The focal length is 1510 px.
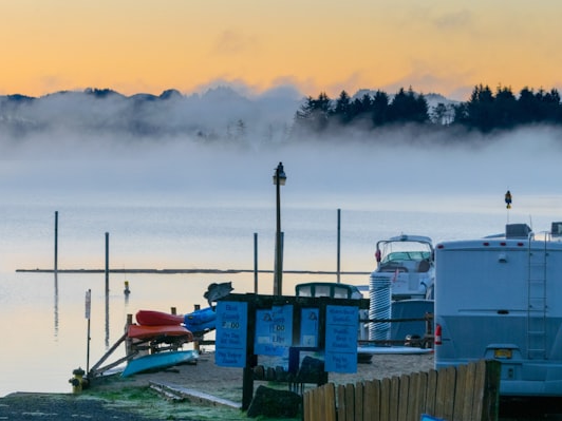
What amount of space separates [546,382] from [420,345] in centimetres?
1161

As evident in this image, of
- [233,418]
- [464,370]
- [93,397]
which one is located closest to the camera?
[464,370]

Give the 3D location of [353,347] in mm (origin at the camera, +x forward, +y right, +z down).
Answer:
(22316, 1063, 2021)

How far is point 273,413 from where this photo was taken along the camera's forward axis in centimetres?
2174

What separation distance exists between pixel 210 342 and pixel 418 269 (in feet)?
42.1

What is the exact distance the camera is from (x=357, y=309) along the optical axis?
22351 millimetres

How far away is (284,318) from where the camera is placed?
74.0ft

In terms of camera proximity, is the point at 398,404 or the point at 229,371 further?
the point at 229,371

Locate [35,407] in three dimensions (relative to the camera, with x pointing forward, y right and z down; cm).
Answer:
(2320, -379, 305)

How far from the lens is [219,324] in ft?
74.3

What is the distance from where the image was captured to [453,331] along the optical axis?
21.5 metres

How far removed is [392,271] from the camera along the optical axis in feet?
149

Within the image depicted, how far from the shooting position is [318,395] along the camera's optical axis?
50.9 feet

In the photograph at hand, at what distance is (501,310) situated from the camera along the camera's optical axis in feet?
69.7

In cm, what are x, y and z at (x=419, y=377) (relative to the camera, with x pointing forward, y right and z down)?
(1368, 125, 150)

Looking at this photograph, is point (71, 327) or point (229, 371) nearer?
point (229, 371)

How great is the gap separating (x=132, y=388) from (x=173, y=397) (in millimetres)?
2874

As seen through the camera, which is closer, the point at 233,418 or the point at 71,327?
the point at 233,418

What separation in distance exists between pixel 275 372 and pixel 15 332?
4044 cm

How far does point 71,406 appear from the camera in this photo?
76.5 feet

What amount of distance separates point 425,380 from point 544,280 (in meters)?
7.88

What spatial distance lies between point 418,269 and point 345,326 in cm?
2340

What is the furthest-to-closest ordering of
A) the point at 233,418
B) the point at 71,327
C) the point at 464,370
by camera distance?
the point at 71,327 > the point at 233,418 > the point at 464,370
